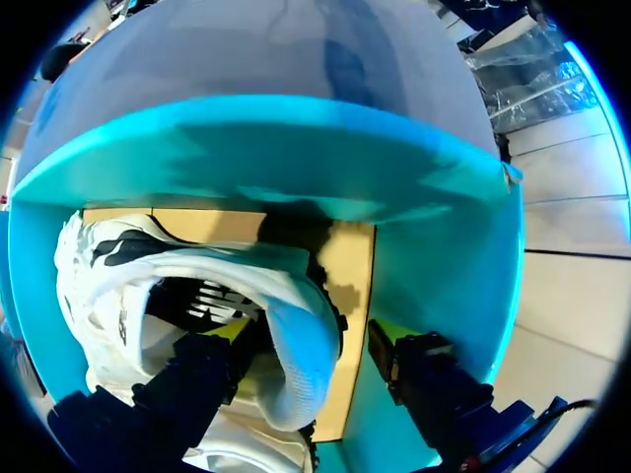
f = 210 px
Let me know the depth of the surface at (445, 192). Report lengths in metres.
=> 0.07
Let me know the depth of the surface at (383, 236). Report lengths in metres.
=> 0.17
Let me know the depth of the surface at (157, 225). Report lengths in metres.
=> 0.16
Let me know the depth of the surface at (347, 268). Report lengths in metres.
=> 0.18
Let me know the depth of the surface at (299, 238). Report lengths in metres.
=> 0.17
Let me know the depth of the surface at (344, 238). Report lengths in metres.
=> 0.18
